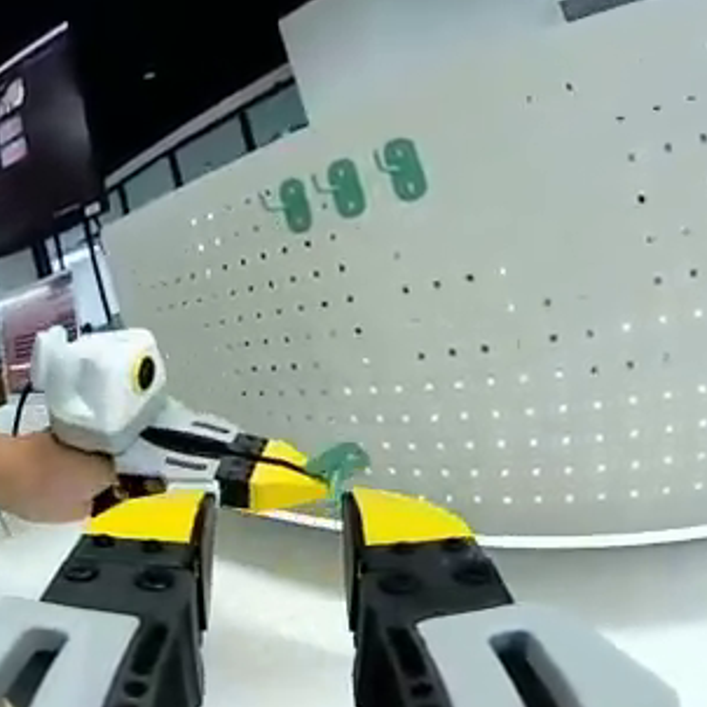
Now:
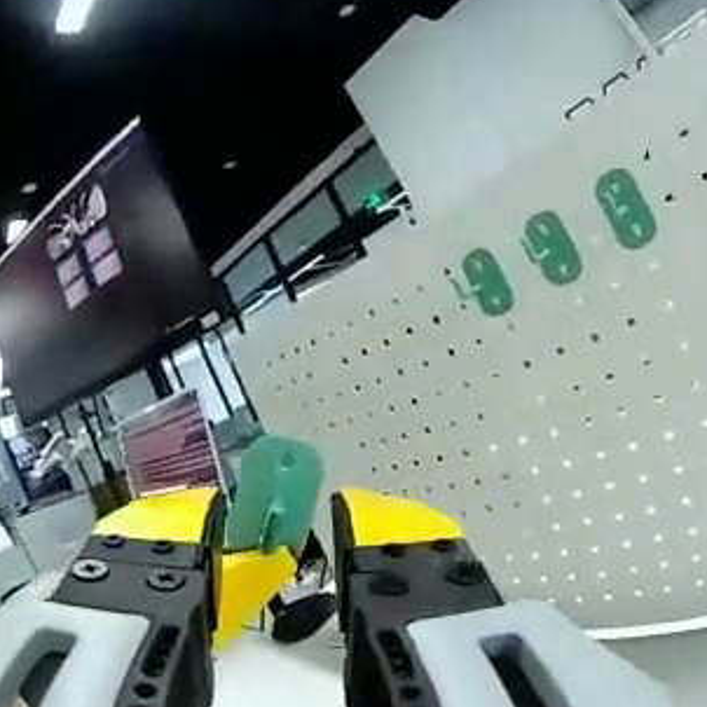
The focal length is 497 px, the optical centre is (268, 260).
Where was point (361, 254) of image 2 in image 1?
hidden
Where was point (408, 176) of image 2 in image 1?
[316, 117]
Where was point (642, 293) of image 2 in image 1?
[407, 237]
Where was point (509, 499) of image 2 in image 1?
[295, 387]
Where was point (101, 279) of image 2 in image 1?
[7, 162]
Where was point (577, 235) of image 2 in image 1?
[364, 182]
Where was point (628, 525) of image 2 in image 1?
[387, 428]
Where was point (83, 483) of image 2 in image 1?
out of view
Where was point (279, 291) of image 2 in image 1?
hidden
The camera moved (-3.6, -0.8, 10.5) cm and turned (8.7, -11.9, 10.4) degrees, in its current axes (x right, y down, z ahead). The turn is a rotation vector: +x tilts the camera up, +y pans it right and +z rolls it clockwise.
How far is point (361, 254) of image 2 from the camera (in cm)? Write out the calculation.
Same point in image 1: hidden, so can't triangulate
Depth by eye ~ 420.9 cm
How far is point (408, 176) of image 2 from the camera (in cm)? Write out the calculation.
Same point in image 1: (316, 117)
Lens distortion: small
Corrected for the turn = (316, 117) rotated by (-8.7, 11.9, -10.4) degrees = (400, 176)
Parallax in x = 400 - 408 = -8 px, too small to triangulate
Depth by eye ~ 294.5 cm
